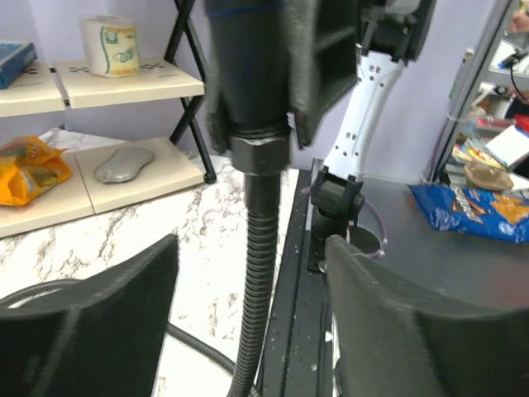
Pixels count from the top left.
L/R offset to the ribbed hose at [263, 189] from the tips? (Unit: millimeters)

Right: 5 mm

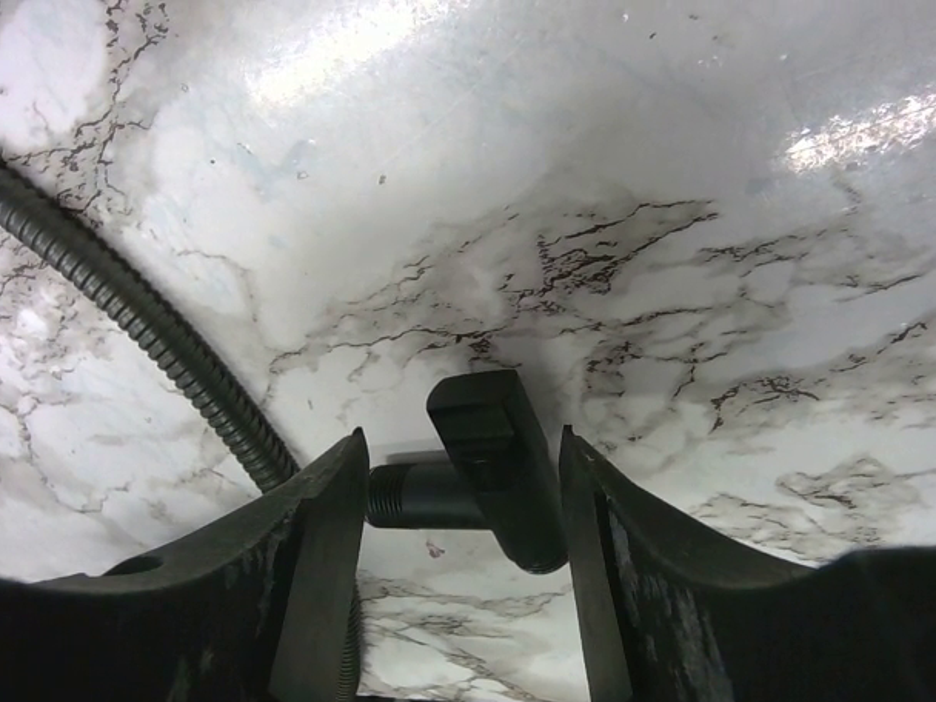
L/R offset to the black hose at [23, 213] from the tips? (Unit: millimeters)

Left: 126 mm

